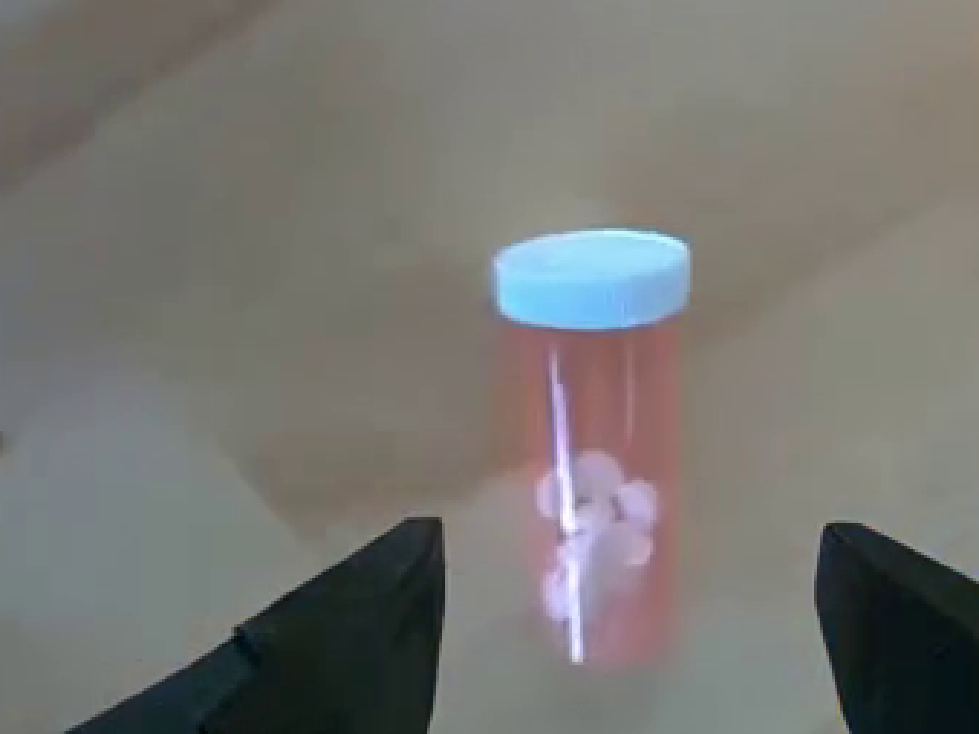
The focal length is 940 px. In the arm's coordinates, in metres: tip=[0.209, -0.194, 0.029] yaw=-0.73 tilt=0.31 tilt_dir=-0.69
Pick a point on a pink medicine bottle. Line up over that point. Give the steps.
Pink medicine bottle: at (593, 284)
Going straight down, the gripper lands at: (540, 434)
Gap right in the image ~ 0.004 m
Gap up in the image ~ 0.027 m
Image right, in the arm's axes = (cos(yaw), sin(yaw)) = (cos(-0.73), sin(-0.73)) = (0.745, -0.667)
Image up, in the arm's axes = (-sin(yaw), cos(yaw)) = (0.667, 0.745)
Move = gap right * image right + gap up * image up = 0.004 * (0.745, -0.667) + 0.027 * (0.667, 0.745) = (0.021, 0.017) m
Target = tip + move = (0.209, -0.194) + (0.021, 0.017) = (0.230, -0.177) m
Length of the move = sqrt(0.021**2 + 0.017**2) = 0.027 m
Already lined up (within 0.02 m)? 0.027 >= 0.02, so no
